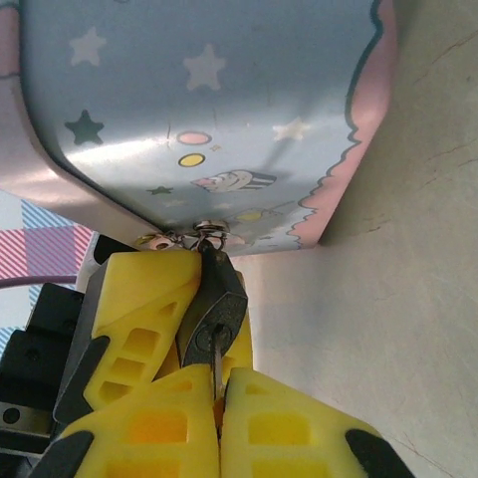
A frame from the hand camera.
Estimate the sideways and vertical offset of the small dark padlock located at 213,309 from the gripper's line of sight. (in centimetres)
left 0.1, up 0.6
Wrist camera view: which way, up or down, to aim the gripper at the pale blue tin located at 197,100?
up
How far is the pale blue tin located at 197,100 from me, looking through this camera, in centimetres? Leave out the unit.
6.8
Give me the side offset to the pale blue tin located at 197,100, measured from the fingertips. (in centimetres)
left 0.4
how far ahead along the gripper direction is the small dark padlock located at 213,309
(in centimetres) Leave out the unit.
2.4
